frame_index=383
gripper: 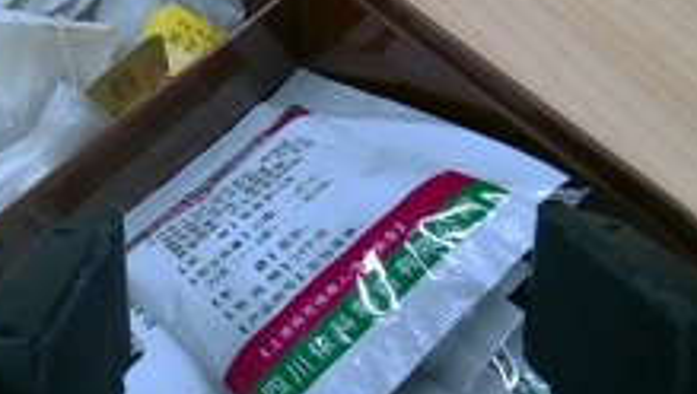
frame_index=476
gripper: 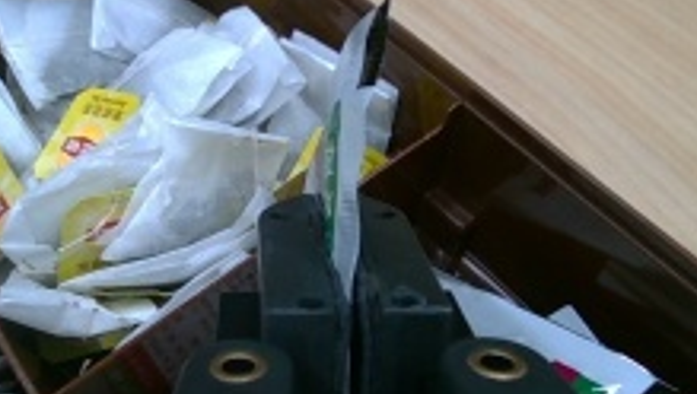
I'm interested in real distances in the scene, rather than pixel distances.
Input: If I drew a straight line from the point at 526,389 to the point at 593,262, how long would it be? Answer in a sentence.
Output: A straight line from the point at 526,389 to the point at 593,262 would be 4.5 inches long.
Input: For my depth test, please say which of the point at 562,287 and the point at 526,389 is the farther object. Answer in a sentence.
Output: Of the point at 562,287 and the point at 526,389, the one with the larger depth is the point at 562,287.
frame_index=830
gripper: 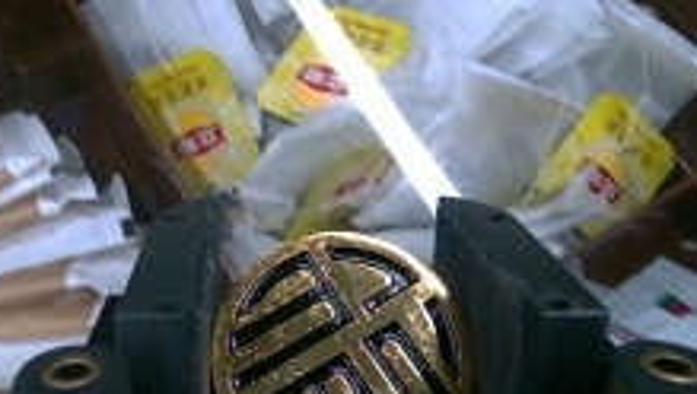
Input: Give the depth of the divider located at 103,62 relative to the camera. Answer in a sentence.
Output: Measured from the camera, the divider located at 103,62 is 5.7 inches away.
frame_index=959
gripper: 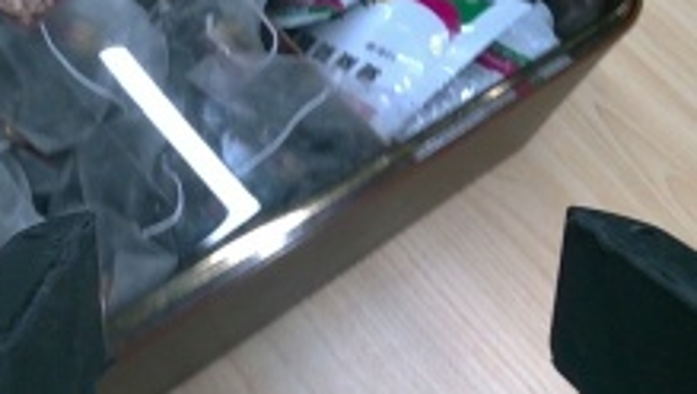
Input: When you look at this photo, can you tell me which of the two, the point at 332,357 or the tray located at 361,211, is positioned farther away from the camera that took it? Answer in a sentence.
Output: Of the point at 332,357 and the tray located at 361,211, the one farther from the camera is the point at 332,357.
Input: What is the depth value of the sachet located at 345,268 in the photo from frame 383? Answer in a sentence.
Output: Judging by eye, the sachet located at 345,268 in the photo from frame 383 is 4.8 inches from the camera.
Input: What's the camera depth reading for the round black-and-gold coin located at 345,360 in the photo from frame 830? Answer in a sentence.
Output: The camera is separated from the round black-and-gold coin located at 345,360 in the photo from frame 830 by 3.2 inches.
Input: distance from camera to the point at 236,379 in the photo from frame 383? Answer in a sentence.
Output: The depth of the point at 236,379 in the photo from frame 383 is 4.5 inches.
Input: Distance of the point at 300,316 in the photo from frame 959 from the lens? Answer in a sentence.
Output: In camera coordinates, the point at 300,316 in the photo from frame 959 has a depth of 8.3 inches.
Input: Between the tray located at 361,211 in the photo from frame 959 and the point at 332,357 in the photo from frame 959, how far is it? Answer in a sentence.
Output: A string stretched from the point at 332,357 in the photo from frame 959 to the tray located at 361,211 in the photo from frame 959 would measure 2.4 inches.
